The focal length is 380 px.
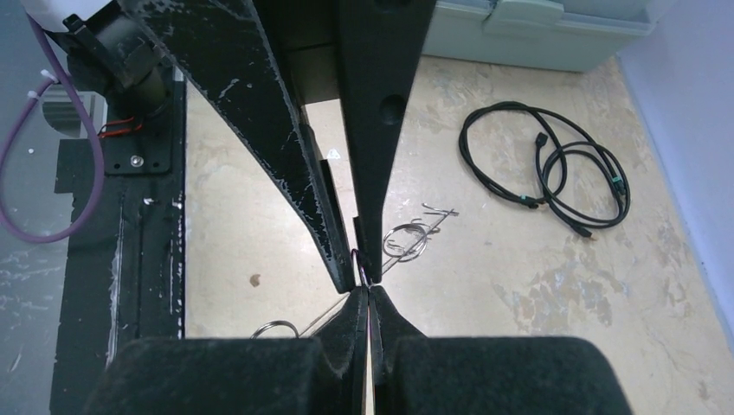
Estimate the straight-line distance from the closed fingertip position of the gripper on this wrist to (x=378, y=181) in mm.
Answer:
47

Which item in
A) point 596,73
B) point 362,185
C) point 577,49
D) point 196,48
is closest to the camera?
point 196,48

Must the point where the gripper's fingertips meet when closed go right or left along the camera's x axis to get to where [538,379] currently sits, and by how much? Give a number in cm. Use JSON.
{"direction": "right", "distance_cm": 1.6}

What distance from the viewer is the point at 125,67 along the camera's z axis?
0.346 m

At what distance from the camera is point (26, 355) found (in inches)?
13.97

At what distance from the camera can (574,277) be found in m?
0.508

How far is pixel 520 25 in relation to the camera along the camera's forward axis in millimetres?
493

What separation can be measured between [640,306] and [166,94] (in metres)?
0.682

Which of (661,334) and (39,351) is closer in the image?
(39,351)

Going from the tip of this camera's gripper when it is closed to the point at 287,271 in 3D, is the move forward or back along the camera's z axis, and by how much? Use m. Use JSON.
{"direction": "forward", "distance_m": 0.286}

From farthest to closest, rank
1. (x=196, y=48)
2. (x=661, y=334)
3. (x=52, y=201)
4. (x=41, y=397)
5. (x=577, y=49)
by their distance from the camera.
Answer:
(x=577, y=49), (x=661, y=334), (x=52, y=201), (x=41, y=397), (x=196, y=48)

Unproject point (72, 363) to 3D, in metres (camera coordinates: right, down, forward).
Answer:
(-0.292, 0.146, 0.359)

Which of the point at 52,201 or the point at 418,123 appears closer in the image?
the point at 52,201

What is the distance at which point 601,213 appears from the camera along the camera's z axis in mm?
550

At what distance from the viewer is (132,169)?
0.427 metres

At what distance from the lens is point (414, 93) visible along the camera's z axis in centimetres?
54.9

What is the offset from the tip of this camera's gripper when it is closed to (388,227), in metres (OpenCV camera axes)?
(0.020, -0.007, 0.328)

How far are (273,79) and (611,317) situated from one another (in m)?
0.565

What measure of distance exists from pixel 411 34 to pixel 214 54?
41 millimetres

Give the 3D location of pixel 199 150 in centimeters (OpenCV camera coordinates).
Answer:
(-21.5, -7.7, 46.0)

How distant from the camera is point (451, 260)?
47.9cm

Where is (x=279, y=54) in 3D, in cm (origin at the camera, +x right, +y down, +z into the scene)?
(-2.2, -3.7, 8.8)

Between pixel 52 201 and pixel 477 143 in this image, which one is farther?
pixel 477 143

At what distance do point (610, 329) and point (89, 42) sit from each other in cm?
65.9

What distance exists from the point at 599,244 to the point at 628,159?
16.9 cm

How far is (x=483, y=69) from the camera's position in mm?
592

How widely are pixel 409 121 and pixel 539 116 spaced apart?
8.34 inches
